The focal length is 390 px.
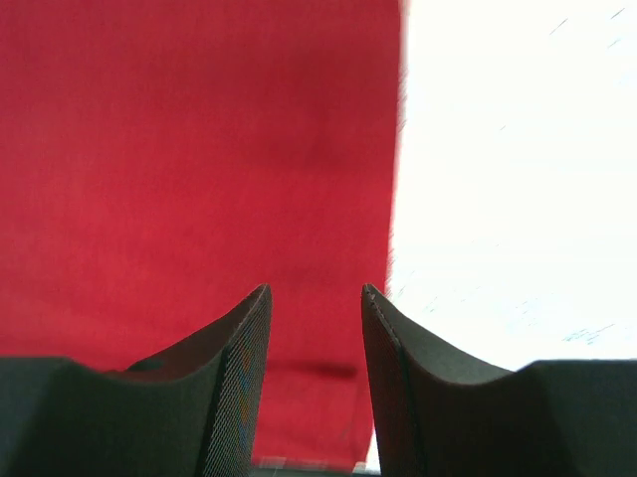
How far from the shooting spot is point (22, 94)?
0.23 m

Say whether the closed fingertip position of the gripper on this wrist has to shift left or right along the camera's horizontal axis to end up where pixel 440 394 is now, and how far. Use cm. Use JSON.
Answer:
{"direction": "right", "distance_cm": 1.7}

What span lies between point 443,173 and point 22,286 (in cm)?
30.7

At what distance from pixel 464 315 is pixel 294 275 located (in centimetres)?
12.6

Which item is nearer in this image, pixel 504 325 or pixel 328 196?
pixel 328 196

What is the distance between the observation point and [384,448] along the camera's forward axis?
0.314 feet

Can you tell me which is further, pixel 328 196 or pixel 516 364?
pixel 516 364

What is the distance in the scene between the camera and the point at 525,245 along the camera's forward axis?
10.05 inches

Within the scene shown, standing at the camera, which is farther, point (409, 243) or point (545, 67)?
point (409, 243)

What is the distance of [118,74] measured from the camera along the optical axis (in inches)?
8.70

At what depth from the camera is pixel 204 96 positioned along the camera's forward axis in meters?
0.22

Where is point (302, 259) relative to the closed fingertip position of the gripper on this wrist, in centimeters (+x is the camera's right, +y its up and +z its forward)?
(-1.0, 0.8, 11.4)

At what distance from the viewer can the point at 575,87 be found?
0.21 m

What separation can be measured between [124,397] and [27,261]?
0.968 ft

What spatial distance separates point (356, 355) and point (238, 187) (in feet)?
0.50

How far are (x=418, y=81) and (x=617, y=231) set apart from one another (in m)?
0.16

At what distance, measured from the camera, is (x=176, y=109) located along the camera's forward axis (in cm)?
22.8

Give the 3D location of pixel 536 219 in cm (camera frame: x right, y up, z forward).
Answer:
(13.9, 1.5, 24.7)

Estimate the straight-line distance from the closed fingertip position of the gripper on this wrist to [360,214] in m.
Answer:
0.11

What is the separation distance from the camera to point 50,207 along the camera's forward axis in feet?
0.84

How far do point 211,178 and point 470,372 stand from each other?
20.8 cm

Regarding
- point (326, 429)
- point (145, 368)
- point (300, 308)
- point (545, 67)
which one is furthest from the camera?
point (326, 429)

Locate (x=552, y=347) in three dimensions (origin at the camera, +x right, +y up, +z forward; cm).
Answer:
(17.5, -7.8, 28.9)

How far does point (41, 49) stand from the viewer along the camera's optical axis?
0.22 m

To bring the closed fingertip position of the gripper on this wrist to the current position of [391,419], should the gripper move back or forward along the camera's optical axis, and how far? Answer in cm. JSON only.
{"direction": "back", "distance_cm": 6.3}

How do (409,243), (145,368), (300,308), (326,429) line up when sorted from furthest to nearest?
(326,429) > (300,308) > (409,243) > (145,368)

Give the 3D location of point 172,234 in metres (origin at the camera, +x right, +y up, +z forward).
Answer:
(-0.097, 0.006, 0.259)
